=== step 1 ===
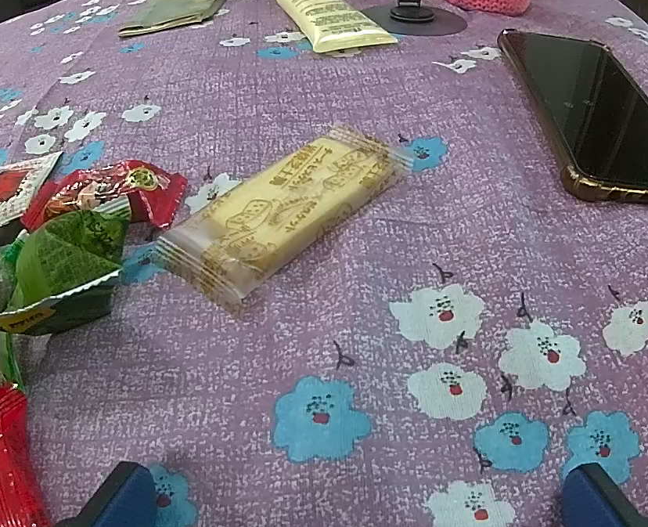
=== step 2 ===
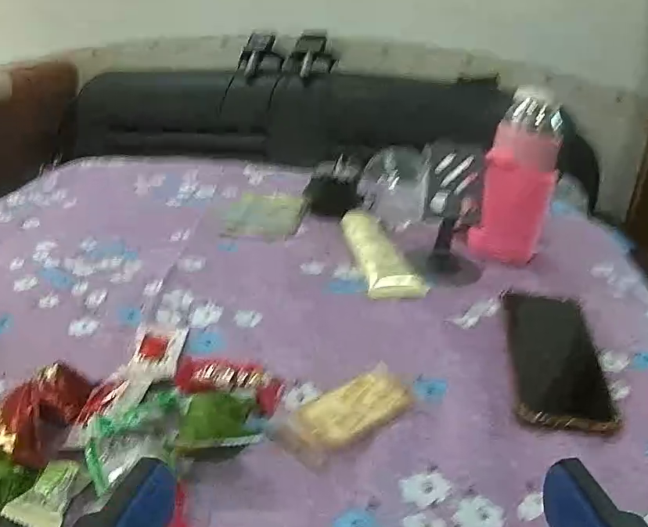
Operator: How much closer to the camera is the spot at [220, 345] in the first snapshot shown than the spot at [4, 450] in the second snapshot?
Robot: 6.6 cm
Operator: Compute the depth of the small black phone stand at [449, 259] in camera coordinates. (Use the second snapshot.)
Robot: 48.9 cm
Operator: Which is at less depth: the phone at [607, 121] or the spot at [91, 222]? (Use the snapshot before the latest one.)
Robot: the spot at [91, 222]
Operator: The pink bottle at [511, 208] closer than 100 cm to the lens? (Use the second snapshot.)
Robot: yes
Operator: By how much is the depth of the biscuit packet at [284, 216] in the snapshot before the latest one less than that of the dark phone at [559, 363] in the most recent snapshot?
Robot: 15.8 cm
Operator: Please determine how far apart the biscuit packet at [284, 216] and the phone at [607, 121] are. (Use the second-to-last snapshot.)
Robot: 16.3 cm
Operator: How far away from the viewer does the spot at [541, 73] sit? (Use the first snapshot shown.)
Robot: 23.0 cm
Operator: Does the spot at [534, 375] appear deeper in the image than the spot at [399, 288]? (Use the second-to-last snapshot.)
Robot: no
